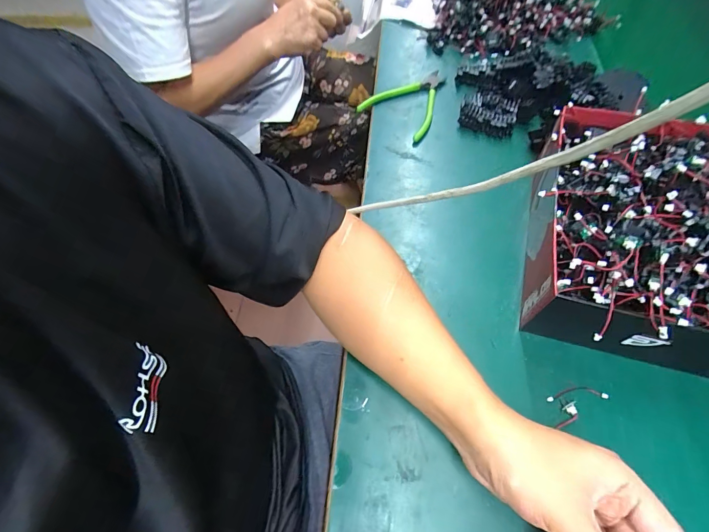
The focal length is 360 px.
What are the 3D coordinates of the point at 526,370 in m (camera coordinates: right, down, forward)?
(0.169, 0.102, 0.349)

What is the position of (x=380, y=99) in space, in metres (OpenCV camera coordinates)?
(0.038, -0.250, 0.532)

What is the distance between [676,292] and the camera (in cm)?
27.6

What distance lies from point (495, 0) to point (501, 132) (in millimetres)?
231

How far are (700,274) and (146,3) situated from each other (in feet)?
2.098

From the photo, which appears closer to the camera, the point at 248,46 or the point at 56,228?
the point at 56,228

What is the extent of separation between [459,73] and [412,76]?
7.4 centimetres

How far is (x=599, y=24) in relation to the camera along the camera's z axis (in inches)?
22.06

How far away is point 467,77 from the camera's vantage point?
1.745 feet

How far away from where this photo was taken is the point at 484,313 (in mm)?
381

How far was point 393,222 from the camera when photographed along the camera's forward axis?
1.444ft

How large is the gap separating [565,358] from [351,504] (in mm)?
243

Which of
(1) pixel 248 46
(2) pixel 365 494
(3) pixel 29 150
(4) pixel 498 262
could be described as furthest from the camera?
(1) pixel 248 46

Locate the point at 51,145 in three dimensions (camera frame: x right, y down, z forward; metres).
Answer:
(-0.152, -0.060, 0.178)

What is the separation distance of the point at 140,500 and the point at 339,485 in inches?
6.14

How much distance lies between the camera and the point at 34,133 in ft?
0.565

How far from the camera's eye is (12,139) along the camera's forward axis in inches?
6.57

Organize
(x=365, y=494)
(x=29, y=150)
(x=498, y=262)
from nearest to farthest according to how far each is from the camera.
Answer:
(x=29, y=150) < (x=365, y=494) < (x=498, y=262)

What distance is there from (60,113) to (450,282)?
0.352 metres

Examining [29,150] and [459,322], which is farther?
[459,322]

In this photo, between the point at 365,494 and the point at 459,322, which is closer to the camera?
the point at 365,494

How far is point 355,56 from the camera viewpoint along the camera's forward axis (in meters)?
0.774

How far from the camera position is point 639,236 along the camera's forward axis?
0.858 feet
